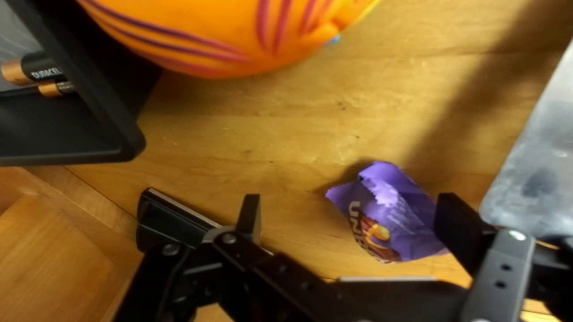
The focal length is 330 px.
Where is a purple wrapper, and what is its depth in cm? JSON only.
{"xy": [386, 207], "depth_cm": 15.6}
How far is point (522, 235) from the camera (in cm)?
11.5
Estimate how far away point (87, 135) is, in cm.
14.3
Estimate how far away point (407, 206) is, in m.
0.158
